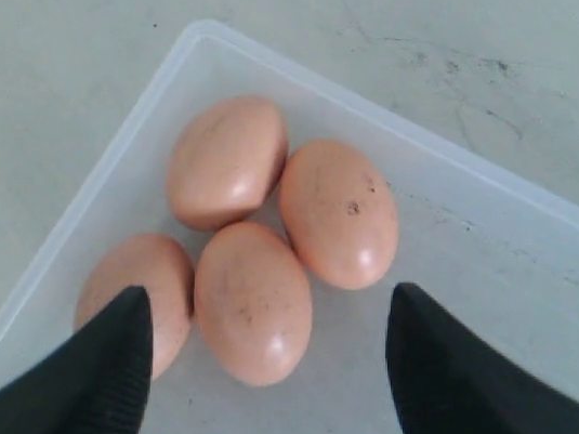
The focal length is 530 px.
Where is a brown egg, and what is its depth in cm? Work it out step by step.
Location: (253, 299)
Opposite edges: (253, 222), (253, 384)
Size in pixels = 384 - 222 = 162 px
Physical size: about 5.5 cm
Depth = focal length * physical size / size in pixels = 530 * 5.5 / 162 = 18.0 cm
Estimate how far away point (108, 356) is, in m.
0.09
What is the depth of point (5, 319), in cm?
23.1
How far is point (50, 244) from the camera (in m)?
0.24
